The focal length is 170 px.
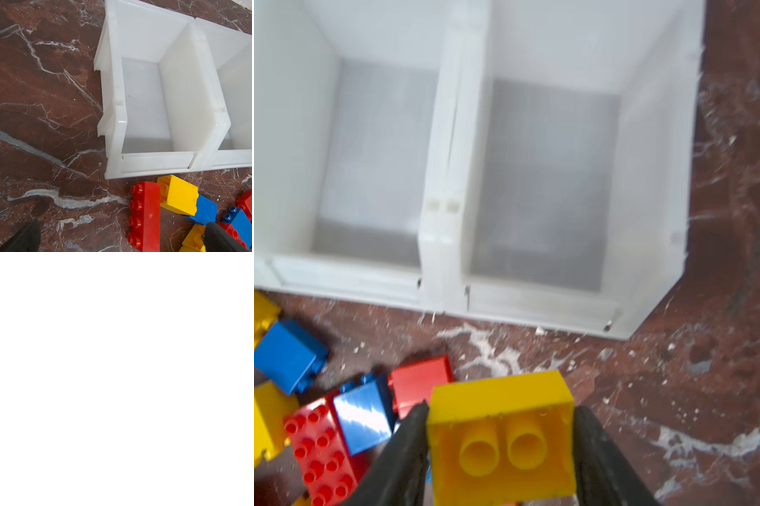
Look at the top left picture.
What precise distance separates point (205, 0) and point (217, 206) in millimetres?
427

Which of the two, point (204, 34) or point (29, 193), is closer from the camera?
point (29, 193)

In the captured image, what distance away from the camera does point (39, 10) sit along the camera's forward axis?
0.803ft

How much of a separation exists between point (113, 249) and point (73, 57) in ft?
0.755

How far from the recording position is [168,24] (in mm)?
224

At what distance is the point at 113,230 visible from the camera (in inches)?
7.30

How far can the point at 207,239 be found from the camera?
0.089 meters

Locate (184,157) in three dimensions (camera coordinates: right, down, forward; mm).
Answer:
(67, 34, 199)

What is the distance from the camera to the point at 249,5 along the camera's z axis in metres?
0.524

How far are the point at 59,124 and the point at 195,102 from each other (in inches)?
6.53

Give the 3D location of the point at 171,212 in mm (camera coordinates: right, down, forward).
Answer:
(59, 105, 218)

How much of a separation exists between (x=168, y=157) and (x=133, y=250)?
0.106 meters

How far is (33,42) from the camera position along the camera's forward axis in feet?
0.738

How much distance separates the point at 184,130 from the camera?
0.744 feet

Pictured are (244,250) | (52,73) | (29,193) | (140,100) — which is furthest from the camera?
(140,100)

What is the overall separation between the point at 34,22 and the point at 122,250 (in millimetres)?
292

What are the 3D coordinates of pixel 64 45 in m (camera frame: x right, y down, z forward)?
(-0.086, -0.104, 0.240)

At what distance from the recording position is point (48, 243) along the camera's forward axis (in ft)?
0.524

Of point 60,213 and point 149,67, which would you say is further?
point 149,67

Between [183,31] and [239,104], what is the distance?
14.7cm

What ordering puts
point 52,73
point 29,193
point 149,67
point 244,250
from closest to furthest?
point 244,250 → point 29,193 → point 52,73 → point 149,67

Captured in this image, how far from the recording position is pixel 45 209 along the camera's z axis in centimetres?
16.8

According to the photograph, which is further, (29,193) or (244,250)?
(29,193)
